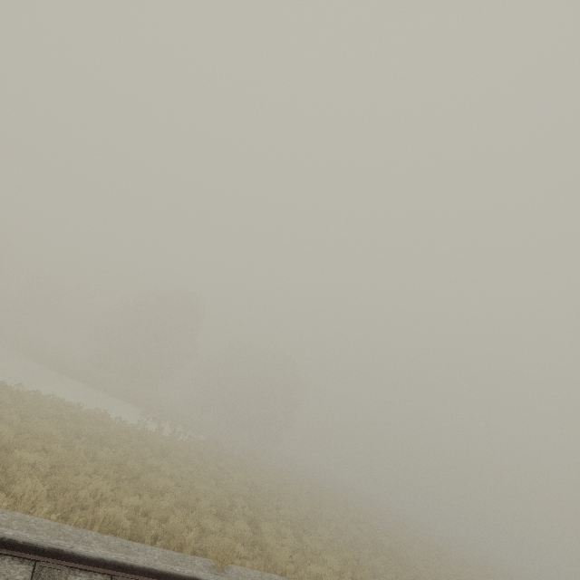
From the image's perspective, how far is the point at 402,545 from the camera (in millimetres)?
21359

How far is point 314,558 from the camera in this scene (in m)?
10.6

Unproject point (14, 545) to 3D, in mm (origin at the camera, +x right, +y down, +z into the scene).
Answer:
(-4168, 3866, 4395)

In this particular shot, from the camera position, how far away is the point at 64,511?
7023mm

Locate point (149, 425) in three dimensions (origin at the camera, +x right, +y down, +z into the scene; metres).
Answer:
(-13.42, 12.99, 27.80)

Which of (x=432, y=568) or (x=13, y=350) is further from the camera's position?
(x=13, y=350)

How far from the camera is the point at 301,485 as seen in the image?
92.8ft

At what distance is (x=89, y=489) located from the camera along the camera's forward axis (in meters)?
7.96

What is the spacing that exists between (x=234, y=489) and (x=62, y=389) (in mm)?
20846

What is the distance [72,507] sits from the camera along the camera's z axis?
7648 mm

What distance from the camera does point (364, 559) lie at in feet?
43.0

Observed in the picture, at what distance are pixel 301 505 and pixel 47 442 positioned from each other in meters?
15.9

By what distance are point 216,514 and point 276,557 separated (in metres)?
4.05

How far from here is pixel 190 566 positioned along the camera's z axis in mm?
6539

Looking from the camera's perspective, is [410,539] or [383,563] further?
[410,539]

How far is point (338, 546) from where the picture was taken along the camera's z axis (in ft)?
44.3

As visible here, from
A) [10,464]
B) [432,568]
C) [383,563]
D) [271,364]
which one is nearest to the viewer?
[10,464]

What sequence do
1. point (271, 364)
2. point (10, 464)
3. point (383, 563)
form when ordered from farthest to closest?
point (271, 364), point (383, 563), point (10, 464)

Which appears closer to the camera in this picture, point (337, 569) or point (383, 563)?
point (337, 569)
